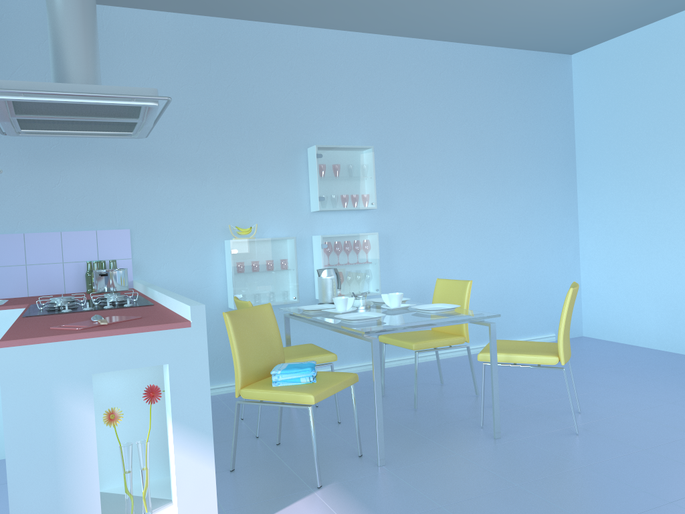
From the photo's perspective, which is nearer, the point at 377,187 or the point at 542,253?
the point at 377,187

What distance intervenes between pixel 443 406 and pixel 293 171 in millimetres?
1888

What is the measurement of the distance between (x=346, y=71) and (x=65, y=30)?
2.19m

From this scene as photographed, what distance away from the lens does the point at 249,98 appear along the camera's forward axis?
13.2ft

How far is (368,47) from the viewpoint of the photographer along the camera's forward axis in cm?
440

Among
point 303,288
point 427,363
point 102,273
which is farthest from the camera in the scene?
point 427,363

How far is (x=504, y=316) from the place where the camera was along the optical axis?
495 cm

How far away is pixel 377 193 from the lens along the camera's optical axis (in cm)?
445

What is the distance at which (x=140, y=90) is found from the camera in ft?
7.88

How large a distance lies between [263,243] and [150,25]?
1552mm

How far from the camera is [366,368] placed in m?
4.40

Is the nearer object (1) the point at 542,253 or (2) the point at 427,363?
(2) the point at 427,363

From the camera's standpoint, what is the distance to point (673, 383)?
3619 millimetres

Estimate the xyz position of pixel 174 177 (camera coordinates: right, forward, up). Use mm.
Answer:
(-1086, 3828, 516)

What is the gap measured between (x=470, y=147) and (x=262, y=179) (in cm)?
178

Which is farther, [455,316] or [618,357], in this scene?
[618,357]

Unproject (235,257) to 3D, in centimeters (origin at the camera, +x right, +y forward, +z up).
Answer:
(-69, 384, 0)

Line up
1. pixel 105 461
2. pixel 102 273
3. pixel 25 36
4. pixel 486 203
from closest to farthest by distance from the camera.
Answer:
pixel 105 461 < pixel 102 273 < pixel 25 36 < pixel 486 203

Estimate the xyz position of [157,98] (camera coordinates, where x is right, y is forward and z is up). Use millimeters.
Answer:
(-745, 2389, 637)

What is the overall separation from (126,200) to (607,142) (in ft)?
12.5

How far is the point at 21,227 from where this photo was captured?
3470mm

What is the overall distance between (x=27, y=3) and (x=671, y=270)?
4.69m

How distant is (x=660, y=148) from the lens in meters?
4.47
